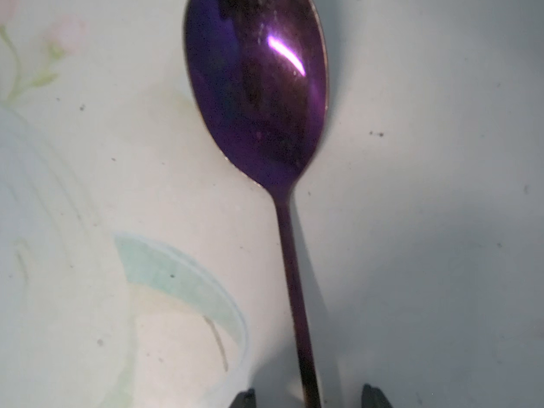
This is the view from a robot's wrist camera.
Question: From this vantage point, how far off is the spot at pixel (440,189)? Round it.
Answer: Somewhere near 9 centimetres.

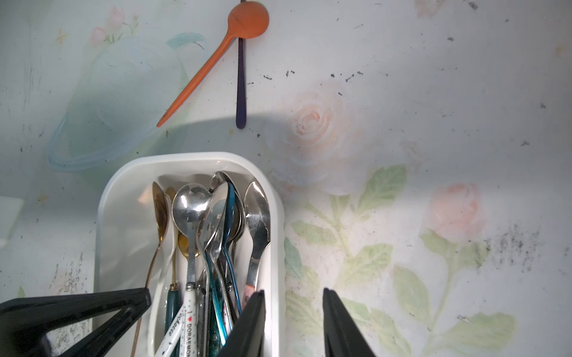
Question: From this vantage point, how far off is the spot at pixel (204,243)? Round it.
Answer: Somewhere near 19 centimetres.

